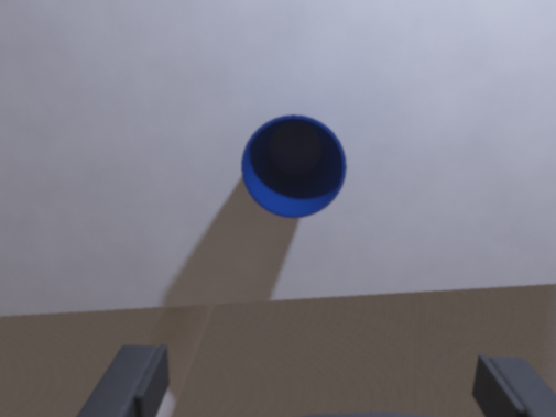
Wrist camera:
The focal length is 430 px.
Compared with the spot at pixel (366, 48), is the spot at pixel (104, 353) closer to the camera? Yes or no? No.
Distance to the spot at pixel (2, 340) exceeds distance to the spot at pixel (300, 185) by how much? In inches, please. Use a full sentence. With the spot at pixel (300, 185) set to zero depth, the spot at pixel (2, 340) sits at 48.7 inches.
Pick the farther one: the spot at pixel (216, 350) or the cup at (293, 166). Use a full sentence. Of the spot at pixel (216, 350) and the cup at (293, 166), the one sitting further away is the spot at pixel (216, 350).
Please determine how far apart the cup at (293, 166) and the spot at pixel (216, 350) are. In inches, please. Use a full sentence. The estimated distance from the spot at pixel (216, 350) to the cup at (293, 166) is 52.5 inches.
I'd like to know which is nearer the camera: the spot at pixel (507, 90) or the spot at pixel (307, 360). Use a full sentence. Out of the spot at pixel (507, 90) and the spot at pixel (307, 360), closest to the camera is the spot at pixel (507, 90).
